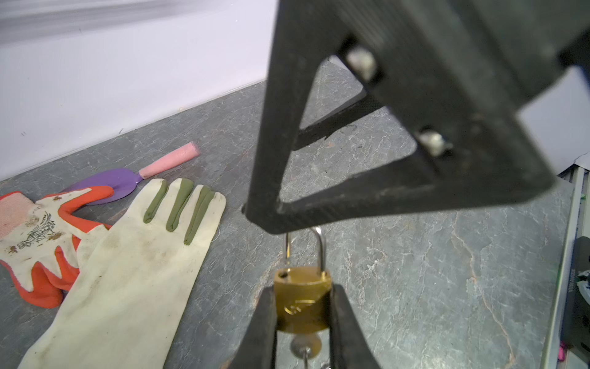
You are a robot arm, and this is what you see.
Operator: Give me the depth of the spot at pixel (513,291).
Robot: 0.290m
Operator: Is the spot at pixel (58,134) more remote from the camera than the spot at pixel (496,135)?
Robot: Yes
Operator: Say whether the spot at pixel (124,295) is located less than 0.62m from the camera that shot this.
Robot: Yes
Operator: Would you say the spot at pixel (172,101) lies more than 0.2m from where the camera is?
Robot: Yes
